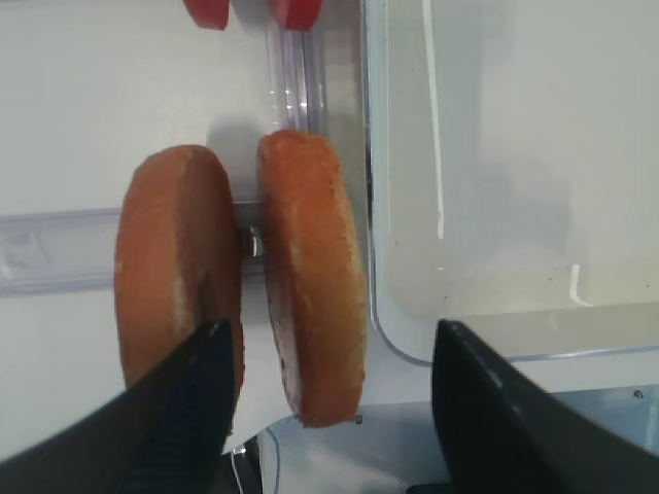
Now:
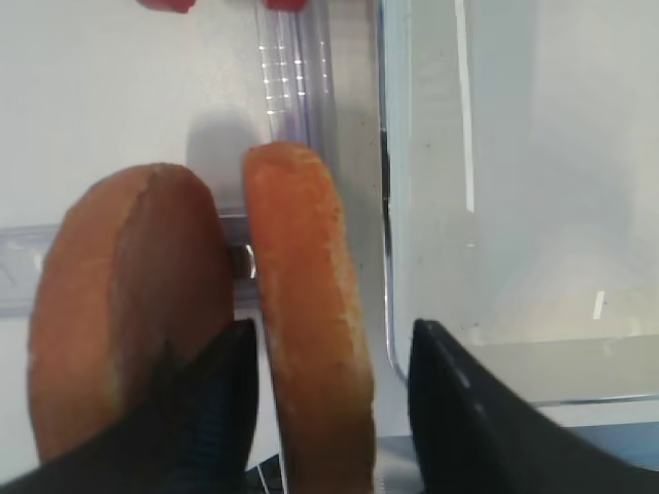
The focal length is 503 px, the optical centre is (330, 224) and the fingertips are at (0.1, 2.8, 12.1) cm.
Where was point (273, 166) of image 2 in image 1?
[289, 138]
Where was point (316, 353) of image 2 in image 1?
[325, 259]
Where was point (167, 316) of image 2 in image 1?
[205, 253]
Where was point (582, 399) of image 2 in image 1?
[532, 356]
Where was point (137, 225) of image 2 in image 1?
[188, 181]
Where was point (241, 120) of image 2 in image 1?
[252, 124]
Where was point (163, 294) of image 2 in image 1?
[203, 236]
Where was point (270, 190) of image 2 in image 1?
[288, 153]
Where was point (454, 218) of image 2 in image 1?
[426, 209]
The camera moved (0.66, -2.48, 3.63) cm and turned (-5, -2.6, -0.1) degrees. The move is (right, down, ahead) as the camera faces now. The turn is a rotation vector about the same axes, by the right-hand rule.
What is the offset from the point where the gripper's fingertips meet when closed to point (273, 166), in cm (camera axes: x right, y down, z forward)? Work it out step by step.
In image 1: (289, 138)
Lens distortion: small
With the camera's turn undone = (289, 138) rotated by (5, 2.6, 0.1) degrees = (312, 92)
Parallax in y = 92 - 166 = -74 px
Pixels from centre = 92 - 224 = -132 px
Depth = (focal length * move down - pixels from centre * move ahead) / parallax = (503 * (-2.48) - (-132) * 3.63) / (-74) = (-1247.44 - (-479.16)) / (-74) = -768.28 / (-74) = 10.4 cm
Right of the camera = (x - centre x) * depth / focal length = (273 - 330) * 10.4 / 503 = -1.2 cm
Down from the camera = (y - centre y) * depth / focal length = (166 - 224) * 10.4 / 503 = -1.2 cm
From the fingertips = (right, down, depth) - fingertips = (-1.2, -1.2, 10.4) - (0.1, 2.8, 12.1) = (-1.3, -4.0, -1.7) cm
If I closed now, would that point be between the fingertips? no
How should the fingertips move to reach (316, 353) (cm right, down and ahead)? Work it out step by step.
In image 1: (325, 259)
Lens distortion: small
With the camera's turn undone = (325, 259) rotated by (5, 2.6, 0.1) degrees = (348, 215)
Parallax in y = 215 - 353 = -138 px
Pixels from centre = 215 - 224 = -9 px
Depth = (focal length * move down - pixels from centre * move ahead) / parallax = (503 * (-2.48) - (-9) * 3.63) / (-138) = (-1247.44 - (-32.67)) / (-138) = -1214.77 / (-138) = 8.8 cm
Right of the camera = (x - centre x) * depth / focal length = (316 - 330) * 8.8 / 503 = -0.2 cm
Down from the camera = (y - centre y) * depth / focal length = (353 - 224) * 8.8 / 503 = 2.3 cm
From the fingertips = (right, down, depth) - fingertips = (-0.2, 2.3, 8.8) - (0.1, 2.8, 12.1) = (-0.3, -0.5, -3.3) cm
If I closed now, would that point be between the fingertips? maybe
